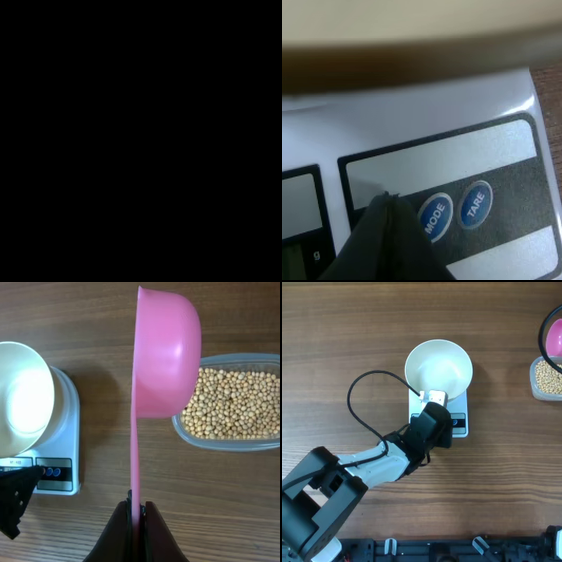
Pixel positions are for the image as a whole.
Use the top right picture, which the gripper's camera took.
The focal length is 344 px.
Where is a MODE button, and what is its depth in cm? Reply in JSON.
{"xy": [433, 214], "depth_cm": 10.2}
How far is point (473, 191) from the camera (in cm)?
10.6
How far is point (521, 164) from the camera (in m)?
0.11
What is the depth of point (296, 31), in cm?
9.2
